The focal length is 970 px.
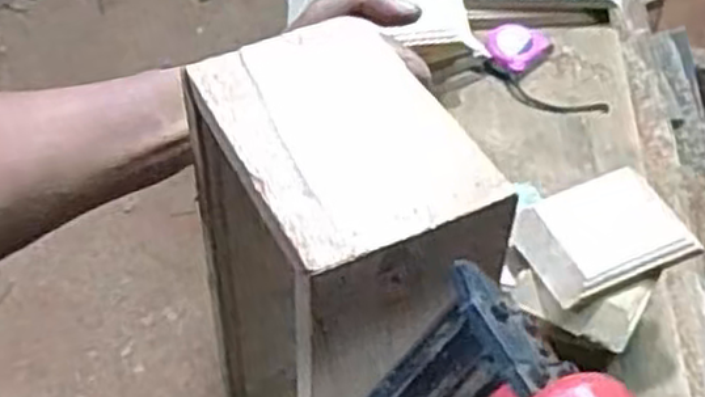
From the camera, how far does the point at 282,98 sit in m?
0.49

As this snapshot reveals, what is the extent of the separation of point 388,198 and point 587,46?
0.90 meters

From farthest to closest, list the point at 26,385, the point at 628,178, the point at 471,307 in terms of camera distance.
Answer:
1. the point at 26,385
2. the point at 628,178
3. the point at 471,307

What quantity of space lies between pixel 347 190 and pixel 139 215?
153.3cm

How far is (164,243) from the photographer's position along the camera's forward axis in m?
1.88

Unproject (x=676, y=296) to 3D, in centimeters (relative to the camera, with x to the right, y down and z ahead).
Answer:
(33.9, 10.3, 104.1)

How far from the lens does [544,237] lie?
2.872ft

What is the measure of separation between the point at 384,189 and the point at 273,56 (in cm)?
11.0

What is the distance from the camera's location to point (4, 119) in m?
0.49

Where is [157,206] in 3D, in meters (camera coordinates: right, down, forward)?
(-0.385, 0.016, 1.905)

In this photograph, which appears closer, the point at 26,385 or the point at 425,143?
the point at 425,143

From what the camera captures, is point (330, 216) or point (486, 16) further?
point (486, 16)

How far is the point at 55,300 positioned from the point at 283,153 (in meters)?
1.48

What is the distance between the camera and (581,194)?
0.91m

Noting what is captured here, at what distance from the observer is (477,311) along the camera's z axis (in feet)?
1.29

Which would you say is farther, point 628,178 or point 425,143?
point 628,178

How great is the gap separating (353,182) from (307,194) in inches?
0.87

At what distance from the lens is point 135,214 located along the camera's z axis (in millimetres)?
1916

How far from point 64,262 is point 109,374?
283 mm

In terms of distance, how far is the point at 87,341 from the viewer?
5.738ft

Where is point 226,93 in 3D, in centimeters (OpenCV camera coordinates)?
(-6.3, -5.2, 48.2)

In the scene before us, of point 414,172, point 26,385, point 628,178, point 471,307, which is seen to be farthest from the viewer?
point 26,385

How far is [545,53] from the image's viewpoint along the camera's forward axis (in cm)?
123.3
